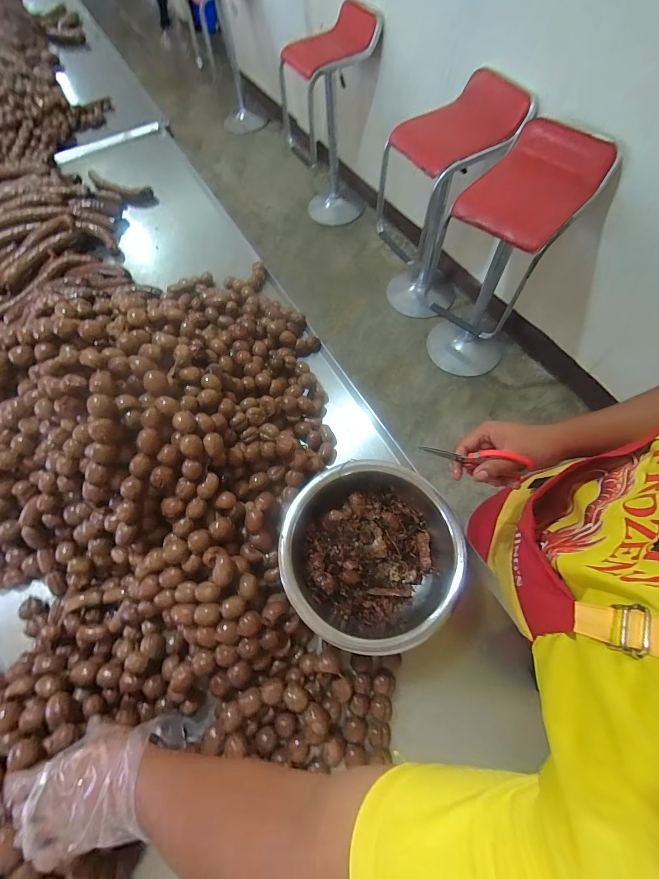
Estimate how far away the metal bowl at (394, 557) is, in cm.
59.8
